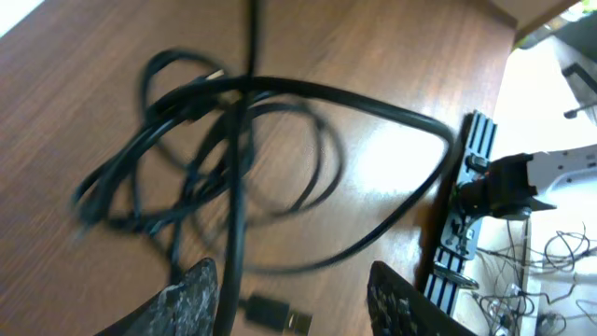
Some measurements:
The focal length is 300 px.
Operator: The surface at (231, 65) and the surface at (48, 306): which one is nearer to the camera?
Robot: surface at (48, 306)
Operator: between the surface at (551, 71) and the surface at (416, 203) which is further from camera
Robot: surface at (551, 71)
Operator: Is it the surface at (357, 269) or the surface at (195, 288) that's farther from the camera?
Robot: surface at (357, 269)
Operator: Now find how far the surface at (551, 71) is from the surface at (231, 65). Give it in cm. Leave out the unit.
Robot: 252.0
Operator: how far between the surface at (416, 203) and the surface at (195, 288)
Give it in cm. Leave out the unit.
Robot: 51.9
Operator: Checking: how far is the surface at (281, 121) from my camera right now? Give it in cm. Leave out the unit.
Robot: 51.7
